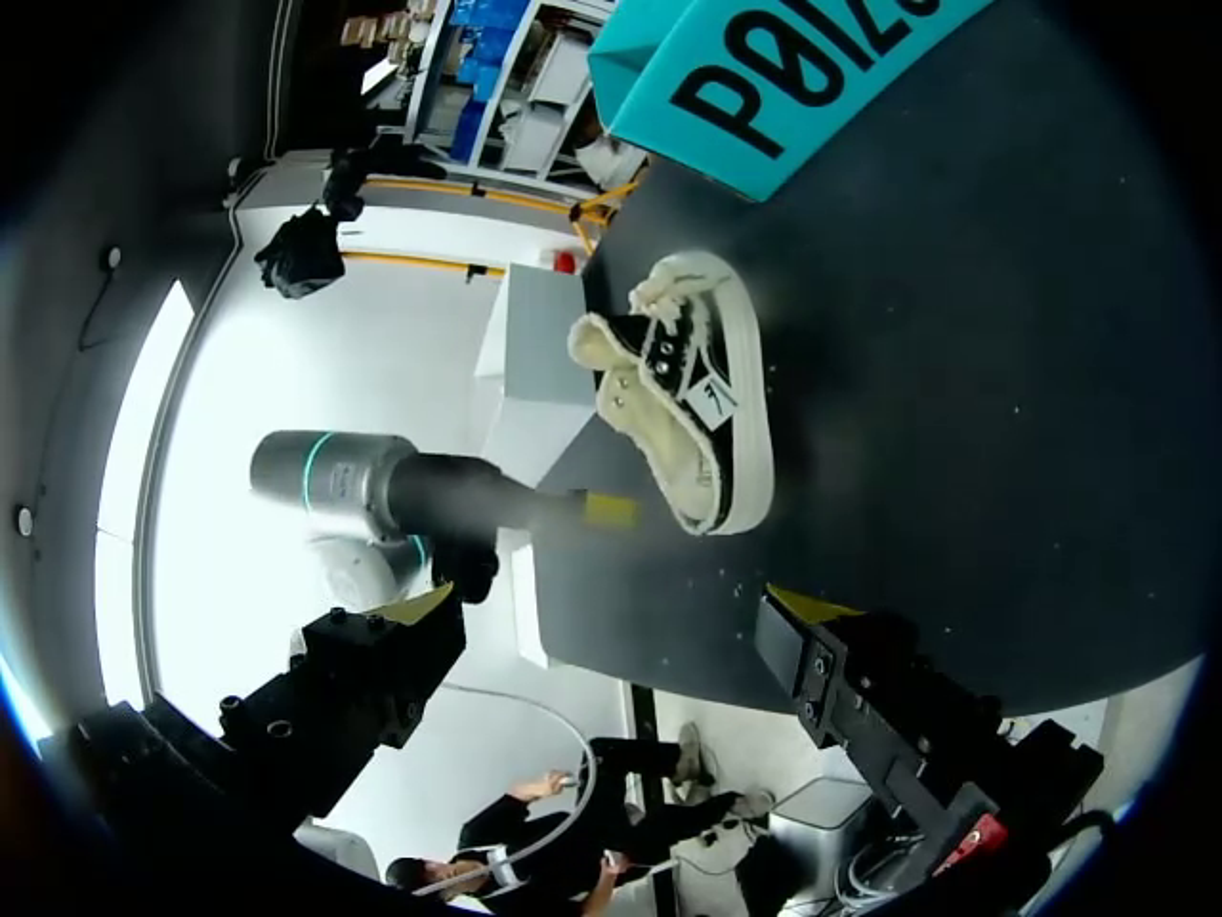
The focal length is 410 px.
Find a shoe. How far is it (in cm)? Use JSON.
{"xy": [680, 390], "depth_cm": 28.1}
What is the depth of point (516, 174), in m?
1.964
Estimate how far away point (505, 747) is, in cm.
137.4
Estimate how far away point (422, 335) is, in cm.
180.3
